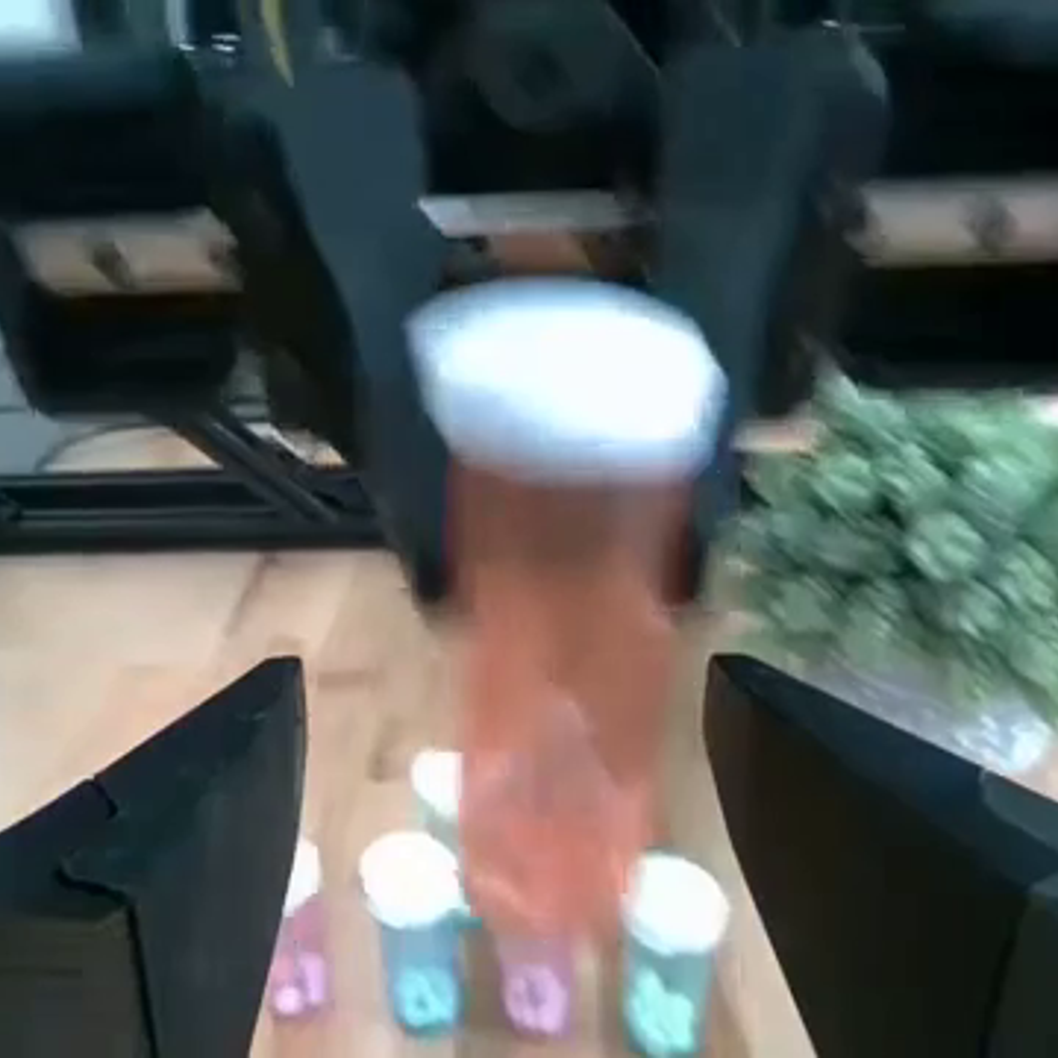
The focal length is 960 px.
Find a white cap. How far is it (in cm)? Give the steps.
Position in the image: (677, 912)
Edges: (666, 954), (688, 863)
Size in pixels = √((688 - 666)² + (954 - 863)²) = 94 px
Real size ≈ 2.5 cm
Depth = focal length · real size / size in pixels = 960 · 2.5 / 94 = 25.5 cm
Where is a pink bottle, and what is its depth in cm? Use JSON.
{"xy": [298, 974], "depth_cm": 29.8}
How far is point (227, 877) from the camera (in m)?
0.076
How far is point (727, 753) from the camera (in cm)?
9.9
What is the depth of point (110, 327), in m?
0.160
